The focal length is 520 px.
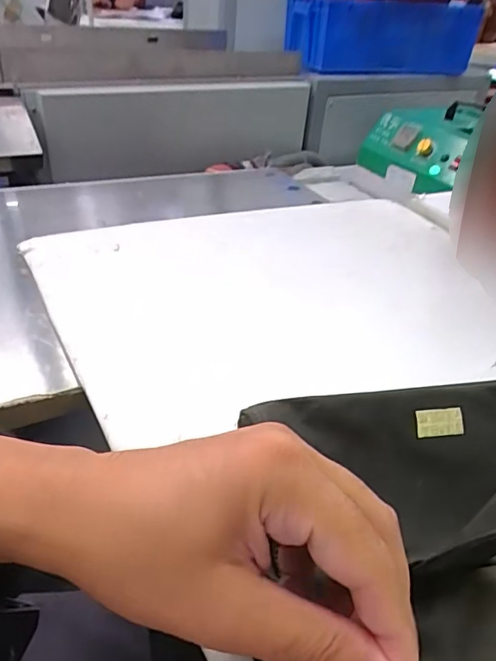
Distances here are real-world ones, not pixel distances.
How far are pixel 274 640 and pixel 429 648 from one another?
0.238 ft

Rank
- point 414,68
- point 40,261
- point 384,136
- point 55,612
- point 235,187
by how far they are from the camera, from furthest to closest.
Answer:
1. point 414,68
2. point 384,136
3. point 235,187
4. point 40,261
5. point 55,612

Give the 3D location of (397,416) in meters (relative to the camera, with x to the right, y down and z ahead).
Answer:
(0.087, 0.050, 0.302)

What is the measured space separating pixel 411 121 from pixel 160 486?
133.8 centimetres

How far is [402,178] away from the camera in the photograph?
4.129ft

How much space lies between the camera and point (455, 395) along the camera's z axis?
311 millimetres

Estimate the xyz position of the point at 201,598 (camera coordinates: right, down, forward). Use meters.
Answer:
(-0.015, 0.085, 0.159)

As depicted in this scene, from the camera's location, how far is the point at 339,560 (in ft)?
0.54

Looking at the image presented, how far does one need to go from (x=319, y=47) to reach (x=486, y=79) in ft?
1.84

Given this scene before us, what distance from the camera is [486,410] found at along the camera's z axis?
12.07 inches

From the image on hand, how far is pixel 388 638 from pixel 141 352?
0.65m

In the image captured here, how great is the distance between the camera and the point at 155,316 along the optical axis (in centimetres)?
78.3

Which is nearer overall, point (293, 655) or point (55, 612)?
point (293, 655)

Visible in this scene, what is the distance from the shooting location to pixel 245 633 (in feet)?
0.53

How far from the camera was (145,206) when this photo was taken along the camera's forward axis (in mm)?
891

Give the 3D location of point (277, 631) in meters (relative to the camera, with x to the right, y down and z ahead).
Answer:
(0.010, 0.097, 0.162)

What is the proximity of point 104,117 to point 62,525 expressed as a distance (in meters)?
1.08

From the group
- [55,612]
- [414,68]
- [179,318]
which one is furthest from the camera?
[414,68]

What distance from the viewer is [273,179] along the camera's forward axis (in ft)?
3.28

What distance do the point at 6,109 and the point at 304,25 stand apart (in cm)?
102.6

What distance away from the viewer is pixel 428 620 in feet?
0.66

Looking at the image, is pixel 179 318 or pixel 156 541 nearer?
pixel 156 541
